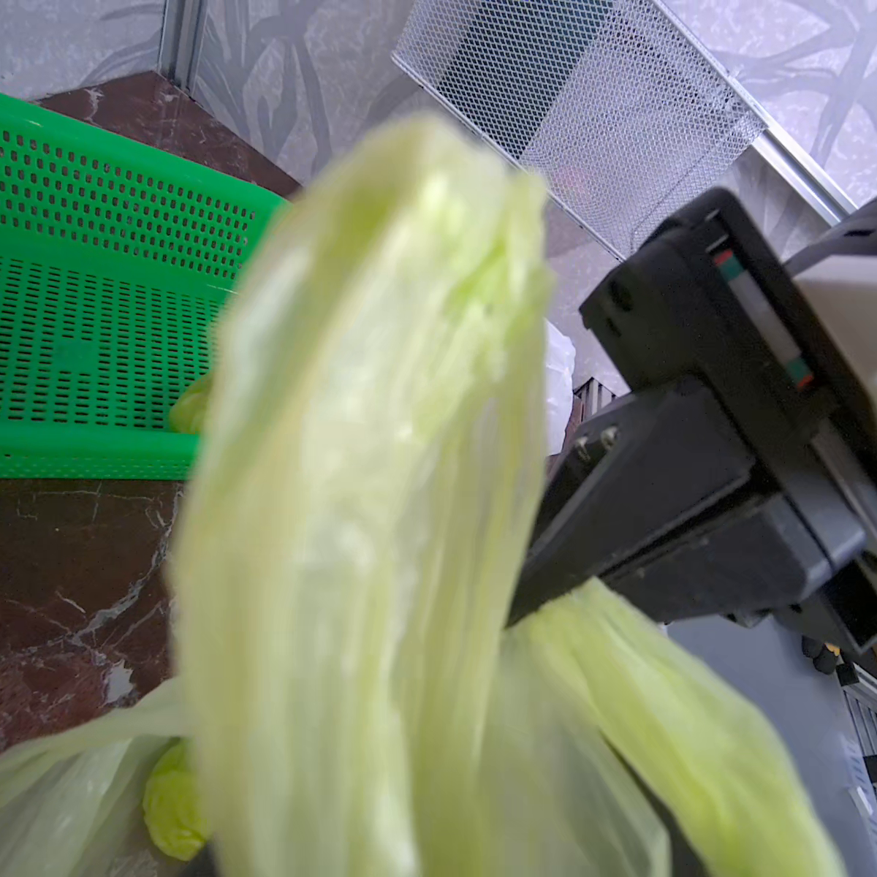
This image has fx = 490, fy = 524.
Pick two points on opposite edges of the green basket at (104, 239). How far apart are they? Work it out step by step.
Actual size ≈ 25.7 cm
Edge pixels: (18, 476), (20, 101)
Size in the image = √((20 − 18)² + (476 − 101)²) = 375 px
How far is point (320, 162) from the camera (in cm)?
71.2
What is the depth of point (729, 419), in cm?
9.9
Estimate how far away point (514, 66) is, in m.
0.512
